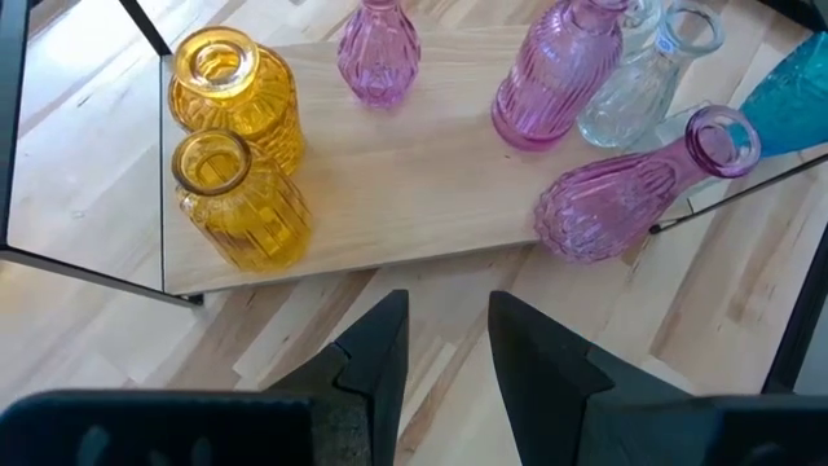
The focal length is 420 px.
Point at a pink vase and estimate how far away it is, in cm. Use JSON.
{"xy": [608, 199], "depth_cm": 25.2}
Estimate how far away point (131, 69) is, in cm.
37.8
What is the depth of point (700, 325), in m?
0.36
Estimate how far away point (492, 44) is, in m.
0.36
